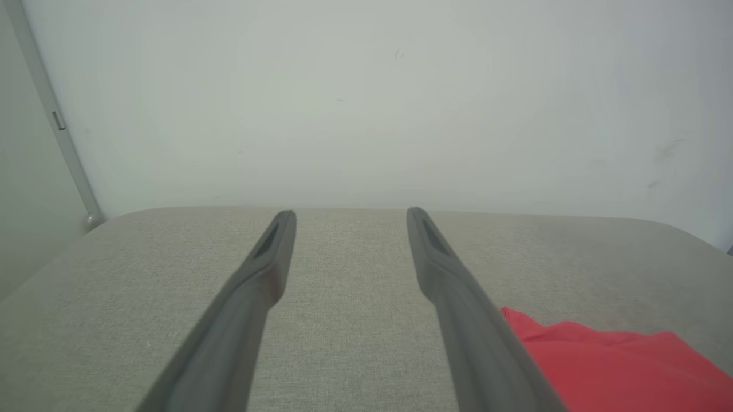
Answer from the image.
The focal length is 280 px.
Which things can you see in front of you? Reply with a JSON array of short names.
["gripper fingers", "tabletop", "red cloth", "white wall", "pole"]

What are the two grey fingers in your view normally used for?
Gripping and holding objects

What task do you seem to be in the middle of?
I seem to be getting ready to handle the red cloth, perhaps to pick it up or fold it, though I'm not holding it yet.

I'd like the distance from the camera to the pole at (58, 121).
52.3 cm.

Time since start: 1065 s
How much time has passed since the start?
1065 seconds

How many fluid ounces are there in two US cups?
There are 16 US fluid ounces in two US cups.

